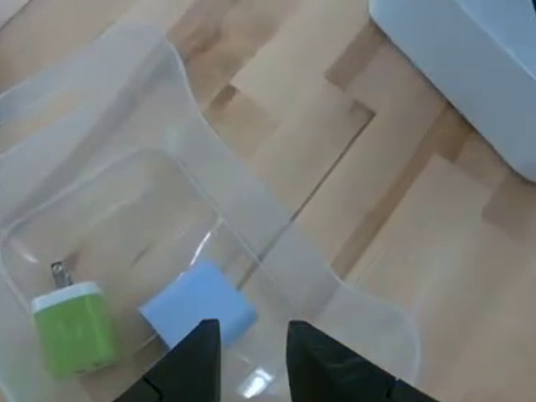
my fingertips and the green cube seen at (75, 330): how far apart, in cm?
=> 12.6 centimeters
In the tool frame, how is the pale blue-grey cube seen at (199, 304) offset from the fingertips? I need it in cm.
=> 1.8 centimeters left, 4.1 centimeters down, 10.7 centimeters forward
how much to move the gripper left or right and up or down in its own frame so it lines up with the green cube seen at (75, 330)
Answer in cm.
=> 7.4 centimeters left, 4.7 centimeters down
